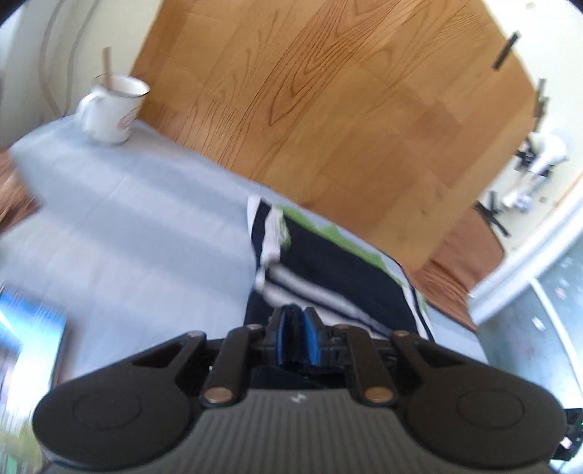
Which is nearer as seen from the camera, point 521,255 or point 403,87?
point 403,87

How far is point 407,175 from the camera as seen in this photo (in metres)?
0.51

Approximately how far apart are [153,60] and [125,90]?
0.276ft

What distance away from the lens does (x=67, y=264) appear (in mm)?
181

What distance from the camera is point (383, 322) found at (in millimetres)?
395

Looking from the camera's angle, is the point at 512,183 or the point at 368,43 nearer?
the point at 368,43

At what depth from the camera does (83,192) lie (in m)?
0.23

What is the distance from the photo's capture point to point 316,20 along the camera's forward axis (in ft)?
0.99

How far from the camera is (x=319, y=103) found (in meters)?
0.41

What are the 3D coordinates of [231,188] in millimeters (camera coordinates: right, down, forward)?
(-104, -104, 423)

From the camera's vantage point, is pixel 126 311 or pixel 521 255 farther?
pixel 521 255

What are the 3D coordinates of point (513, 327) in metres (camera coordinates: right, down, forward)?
(0.701, 0.240, 0.647)

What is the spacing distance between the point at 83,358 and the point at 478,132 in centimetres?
69.5

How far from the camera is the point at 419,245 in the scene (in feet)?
2.05

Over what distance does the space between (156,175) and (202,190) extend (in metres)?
0.07

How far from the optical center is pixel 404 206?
0.56 metres

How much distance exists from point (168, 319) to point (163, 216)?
0.13 meters
